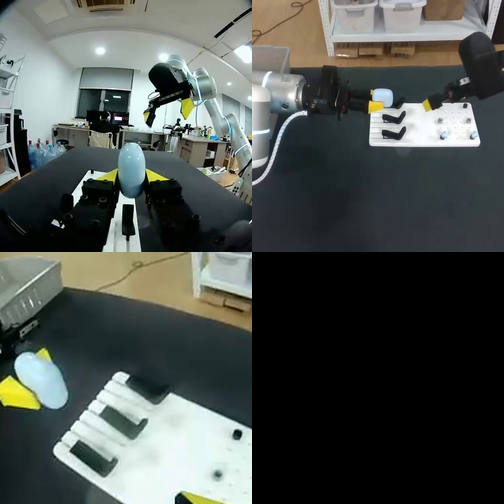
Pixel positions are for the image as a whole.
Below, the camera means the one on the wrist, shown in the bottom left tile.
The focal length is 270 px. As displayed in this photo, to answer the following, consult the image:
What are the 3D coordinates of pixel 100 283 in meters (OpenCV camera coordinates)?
(-0.184, -0.760, 2.088)

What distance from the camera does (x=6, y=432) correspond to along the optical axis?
14.99 inches

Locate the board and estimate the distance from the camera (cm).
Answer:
(207, 468), 30.0 cm

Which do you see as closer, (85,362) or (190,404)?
(190,404)

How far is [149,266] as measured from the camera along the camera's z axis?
214.5cm

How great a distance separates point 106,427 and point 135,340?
176mm

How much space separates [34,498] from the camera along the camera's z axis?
1.016ft

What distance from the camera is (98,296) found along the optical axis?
0.575m

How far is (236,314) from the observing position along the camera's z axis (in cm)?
161.5

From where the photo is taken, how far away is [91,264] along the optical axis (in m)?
2.351

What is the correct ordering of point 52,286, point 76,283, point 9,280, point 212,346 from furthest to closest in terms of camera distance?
point 76,283 → point 9,280 → point 52,286 → point 212,346

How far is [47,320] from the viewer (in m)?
0.548

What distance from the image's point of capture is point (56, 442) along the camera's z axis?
0.358 metres

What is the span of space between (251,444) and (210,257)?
4.937ft

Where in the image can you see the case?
[41, 377]

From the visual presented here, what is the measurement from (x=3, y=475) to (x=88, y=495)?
13.0cm

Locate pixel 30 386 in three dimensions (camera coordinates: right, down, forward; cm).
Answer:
(-8.0, 0.6, 21.9)

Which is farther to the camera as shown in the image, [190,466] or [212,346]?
[212,346]

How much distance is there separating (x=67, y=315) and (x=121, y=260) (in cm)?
199.0
